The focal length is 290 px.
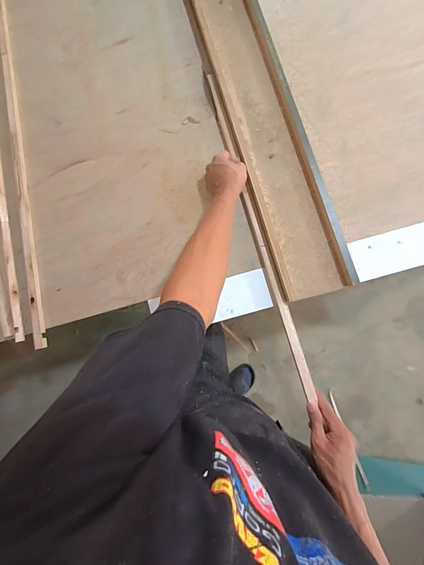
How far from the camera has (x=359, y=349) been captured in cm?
141.6

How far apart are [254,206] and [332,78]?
1.158 ft

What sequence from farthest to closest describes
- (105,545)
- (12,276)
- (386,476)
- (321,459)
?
1. (386,476)
2. (12,276)
3. (321,459)
4. (105,545)

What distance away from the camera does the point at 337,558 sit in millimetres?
290

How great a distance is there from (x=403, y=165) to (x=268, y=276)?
373mm

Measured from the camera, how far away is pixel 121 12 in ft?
2.091

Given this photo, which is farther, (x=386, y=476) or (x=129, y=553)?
(x=386, y=476)

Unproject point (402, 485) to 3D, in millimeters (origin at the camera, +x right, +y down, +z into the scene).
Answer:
(798, 847, 1360)

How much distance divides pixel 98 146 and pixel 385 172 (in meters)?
0.641

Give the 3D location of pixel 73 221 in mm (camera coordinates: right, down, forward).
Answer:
(-316, -142, 623)

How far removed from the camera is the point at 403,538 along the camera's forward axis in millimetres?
1324

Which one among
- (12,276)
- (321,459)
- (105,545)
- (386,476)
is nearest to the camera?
(105,545)

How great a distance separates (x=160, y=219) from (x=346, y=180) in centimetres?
41.4

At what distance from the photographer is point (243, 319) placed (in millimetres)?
1397

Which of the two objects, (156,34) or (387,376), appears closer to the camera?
(156,34)

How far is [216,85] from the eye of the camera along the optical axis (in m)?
0.610

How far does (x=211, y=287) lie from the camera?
383mm

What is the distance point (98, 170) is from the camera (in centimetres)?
63.1

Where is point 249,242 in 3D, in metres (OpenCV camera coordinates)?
(0.079, -0.090, 0.623)

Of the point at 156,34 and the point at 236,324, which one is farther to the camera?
the point at 236,324

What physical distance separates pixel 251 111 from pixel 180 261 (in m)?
0.435

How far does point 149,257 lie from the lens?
0.623m

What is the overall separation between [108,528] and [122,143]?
2.217 feet
